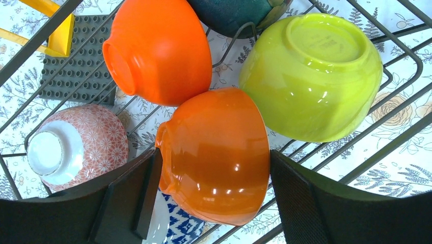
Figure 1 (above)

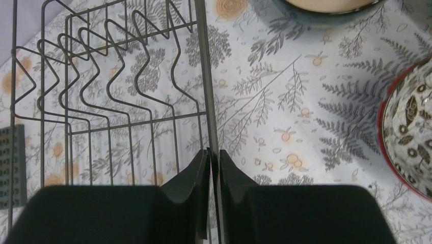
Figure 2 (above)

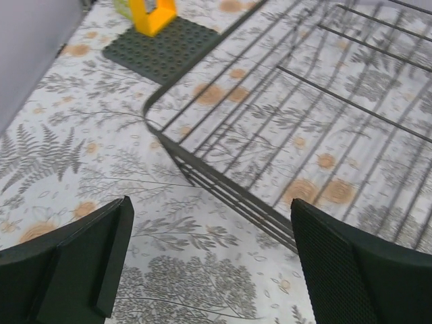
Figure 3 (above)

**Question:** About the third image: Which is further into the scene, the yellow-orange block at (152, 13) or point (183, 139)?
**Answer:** The yellow-orange block at (152, 13)

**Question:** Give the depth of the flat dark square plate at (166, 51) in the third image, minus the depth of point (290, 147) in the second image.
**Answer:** 0.191 m

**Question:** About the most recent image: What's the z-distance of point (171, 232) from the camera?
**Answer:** Approximately 0.297 m

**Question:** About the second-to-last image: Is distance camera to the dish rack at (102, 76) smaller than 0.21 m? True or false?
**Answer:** False

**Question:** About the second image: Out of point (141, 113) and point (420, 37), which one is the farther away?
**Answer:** Point (141, 113)

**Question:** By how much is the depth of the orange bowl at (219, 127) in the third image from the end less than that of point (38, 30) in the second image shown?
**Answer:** 0.227 m

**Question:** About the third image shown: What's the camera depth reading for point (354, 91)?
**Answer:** Approximately 0.387 m

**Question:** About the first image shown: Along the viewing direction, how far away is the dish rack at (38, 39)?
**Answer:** Approximately 0.204 m

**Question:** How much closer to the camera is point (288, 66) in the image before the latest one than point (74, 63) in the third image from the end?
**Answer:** 0.069 m

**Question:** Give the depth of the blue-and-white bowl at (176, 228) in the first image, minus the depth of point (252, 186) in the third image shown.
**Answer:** -0.118 m

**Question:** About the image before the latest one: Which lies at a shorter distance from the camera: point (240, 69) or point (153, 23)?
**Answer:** Point (240, 69)

